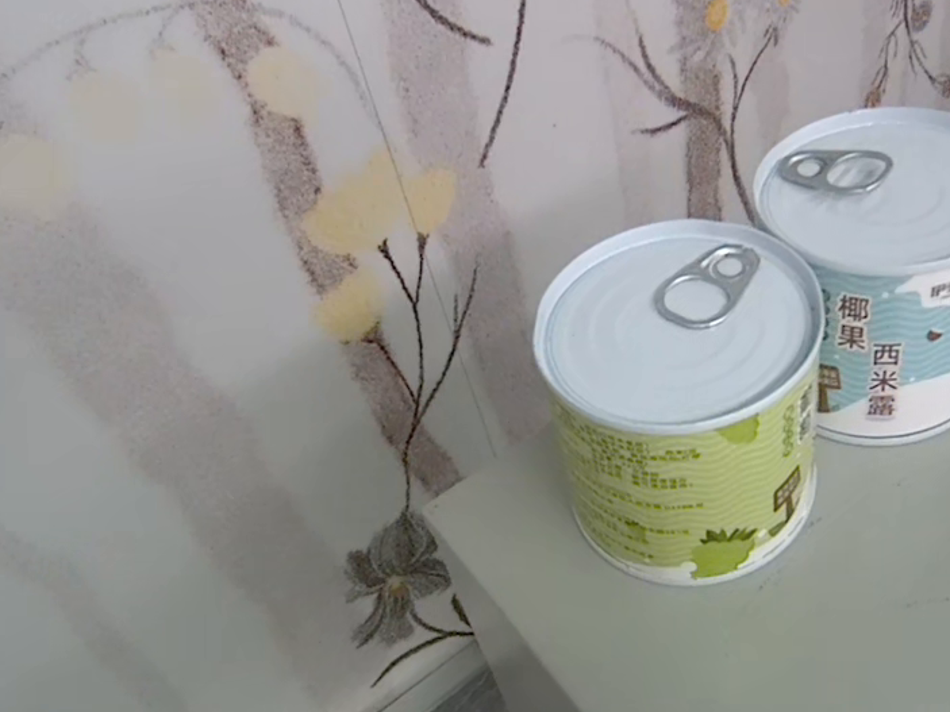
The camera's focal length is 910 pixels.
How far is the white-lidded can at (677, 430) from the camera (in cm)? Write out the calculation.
True size ≈ 9.4 cm
Opposite edges: (677, 222), (677, 582)
Size in pixels = 582 - 222 = 360 px
Distance = focal length × true size / size in pixels = 910 × 9.4 / 360 = 23.8 cm
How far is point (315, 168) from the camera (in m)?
0.461
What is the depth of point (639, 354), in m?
0.229
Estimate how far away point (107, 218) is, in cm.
41.1
